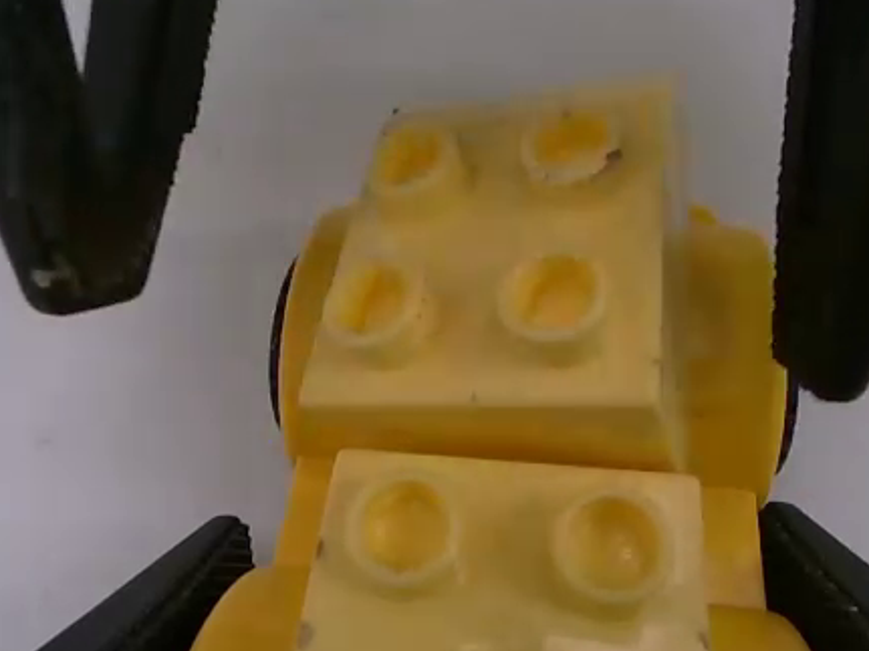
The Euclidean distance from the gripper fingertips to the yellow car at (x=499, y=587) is 3.3 cm.
